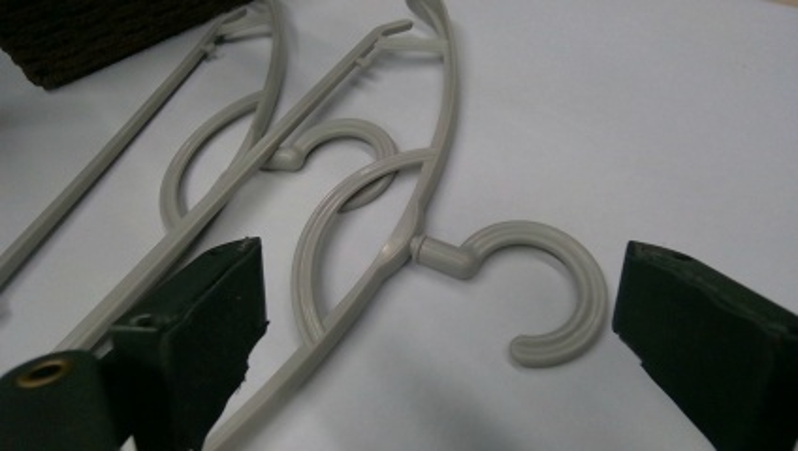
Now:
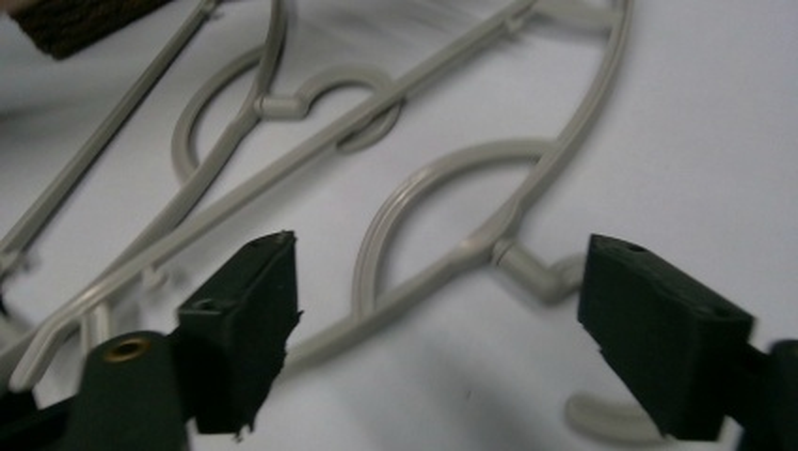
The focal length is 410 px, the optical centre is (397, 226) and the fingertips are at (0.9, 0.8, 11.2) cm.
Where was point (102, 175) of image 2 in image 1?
[85, 219]
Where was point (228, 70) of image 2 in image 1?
[224, 115]
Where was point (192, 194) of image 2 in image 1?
[179, 245]
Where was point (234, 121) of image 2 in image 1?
[228, 169]
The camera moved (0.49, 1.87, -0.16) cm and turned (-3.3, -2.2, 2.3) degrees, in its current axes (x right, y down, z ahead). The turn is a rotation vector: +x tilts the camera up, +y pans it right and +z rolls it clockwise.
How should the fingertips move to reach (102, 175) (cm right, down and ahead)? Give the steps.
In image 1: (85, 219)
Lens distortion: small
Without the rotation = (85, 219) rotated by (3.3, 2.2, -2.3) degrees = (108, 208)
Disparity in y = 208 - 175 = 33 px
Pixels from centre = 208 - 226 = -18 px
Depth = (focal length * move down - pixels from centre * move ahead) / disparity = (410 * 1.87 - (-18) * (-0.16)) / 33 = (766.7 - 2.88) / 33 = 763.82 / 33 = 23.1 cm
Right of the camera ~ -16.8 cm
Down from the camera ~ -2.9 cm
Offset = (right, down, depth) - fingertips = (-16.8, -2.9, 23.1) - (0.9, 0.8, 11.2) = (-17.7, -3.7, 11.9) cm
Between the fingers? no
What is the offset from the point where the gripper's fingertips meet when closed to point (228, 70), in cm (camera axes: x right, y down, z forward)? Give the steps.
In image 1: (224, 115)
Lens distortion: small
Without the rotation = (224, 115) rotated by (3.3, 2.2, -2.3) degrees = (235, 98)
Disparity in y = 98 - 70 = 28 px
Pixels from centre = 98 - 226 = -128 px
Depth = (focal length * move down - pixels from centre * move ahead) / disparity = (410 * 1.87 - (-128) * (-0.16)) / 28 = (766.7 - 20.48) / 28 = 746.22 / 28 = 26.7 cm
Right of the camera = (x - centre x) * depth / focal length = (228 - 397) * 26.7 / 410 = -11.0 cm
Down from the camera = (y - centre y) * depth / focal length = (70 - 226) * 26.7 / 410 = -10.2 cm
Offset = (right, down, depth) - fingertips = (-11.0, -10.2, 26.7) - (0.9, 0.8, 11.2) = (-11.9, -11.0, 15.5) cm
Between the fingers? no
